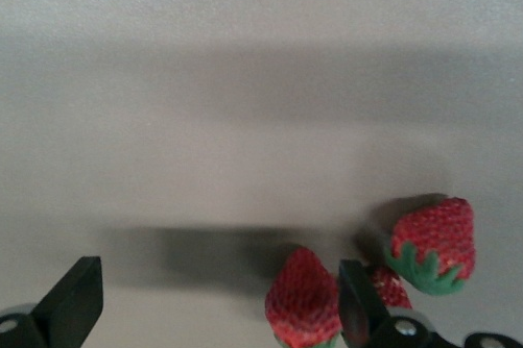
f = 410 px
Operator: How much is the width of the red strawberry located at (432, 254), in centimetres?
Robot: 3.0 cm
